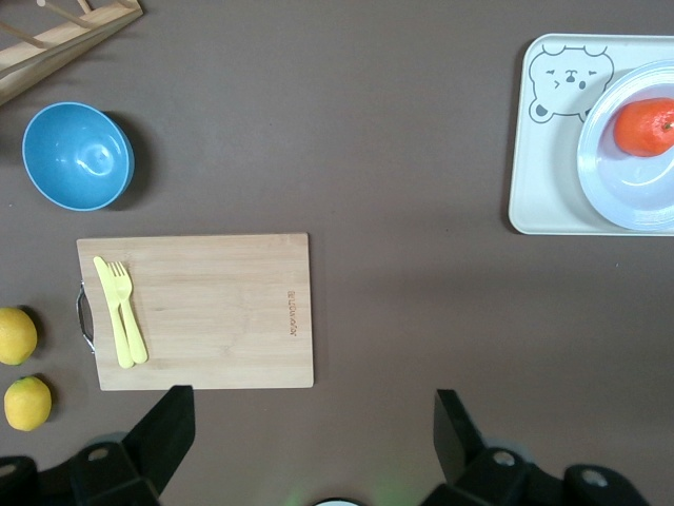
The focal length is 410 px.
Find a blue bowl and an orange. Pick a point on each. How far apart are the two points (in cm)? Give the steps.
Blue bowl: at (78, 155), depth ≈ 55.2 cm
Orange: at (645, 123), depth ≈ 52.1 cm
Gap in the image plane ≈ 75.0 cm
Depth gap = 55.2 - 52.1 = 3.1 cm
Total distance = √(gap in the image plane² + depth gap²) = √(75.0² + 3.1²) = 75.1 cm
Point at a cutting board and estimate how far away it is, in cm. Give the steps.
Pixel: (221, 303)
Edges: (92, 314), (310, 310)
Span in pixels = √((310 - 92)² + (314 - 310)²) = 218 px
Real span ≈ 32.4 cm
Distance from the camera = focal length × real span / span in pixels = 410 × 32.4 / 218 = 60.9 cm
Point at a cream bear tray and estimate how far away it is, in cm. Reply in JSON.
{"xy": [567, 69], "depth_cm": 54.8}
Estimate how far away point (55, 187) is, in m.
0.54
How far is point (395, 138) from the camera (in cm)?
56.6
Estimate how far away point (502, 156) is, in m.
0.57
